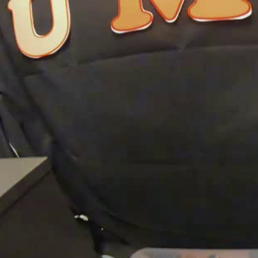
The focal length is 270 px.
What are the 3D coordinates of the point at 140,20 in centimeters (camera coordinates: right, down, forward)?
(0.8, -33.9, 69.7)

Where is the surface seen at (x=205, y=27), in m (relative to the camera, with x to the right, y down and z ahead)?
(0.170, -0.298, 0.623)

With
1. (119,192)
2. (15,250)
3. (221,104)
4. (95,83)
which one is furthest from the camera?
(119,192)

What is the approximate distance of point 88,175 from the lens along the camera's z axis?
3.664ft

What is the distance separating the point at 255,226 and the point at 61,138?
84.1cm

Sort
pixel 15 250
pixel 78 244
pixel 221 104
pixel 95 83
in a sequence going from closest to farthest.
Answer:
pixel 15 250
pixel 78 244
pixel 221 104
pixel 95 83

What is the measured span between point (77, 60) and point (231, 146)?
579 millimetres

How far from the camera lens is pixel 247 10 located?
1.819 ft

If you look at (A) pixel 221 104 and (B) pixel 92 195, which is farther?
(B) pixel 92 195

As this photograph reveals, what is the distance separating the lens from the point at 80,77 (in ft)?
2.905

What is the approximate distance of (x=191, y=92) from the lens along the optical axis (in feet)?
2.344

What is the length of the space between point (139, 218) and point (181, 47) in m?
0.796

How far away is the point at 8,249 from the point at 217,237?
0.874m

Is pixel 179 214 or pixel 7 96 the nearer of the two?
pixel 179 214

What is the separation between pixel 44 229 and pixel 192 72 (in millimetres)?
557

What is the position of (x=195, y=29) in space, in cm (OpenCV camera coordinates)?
(14.7, -29.6, 63.8)

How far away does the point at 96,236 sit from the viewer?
1448mm

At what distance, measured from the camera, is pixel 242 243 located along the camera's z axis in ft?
2.869

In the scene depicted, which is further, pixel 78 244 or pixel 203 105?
pixel 203 105

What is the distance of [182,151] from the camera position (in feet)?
2.668

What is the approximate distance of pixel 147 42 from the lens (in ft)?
2.350

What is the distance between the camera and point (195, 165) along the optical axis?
812 millimetres

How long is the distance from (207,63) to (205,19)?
0.445 ft
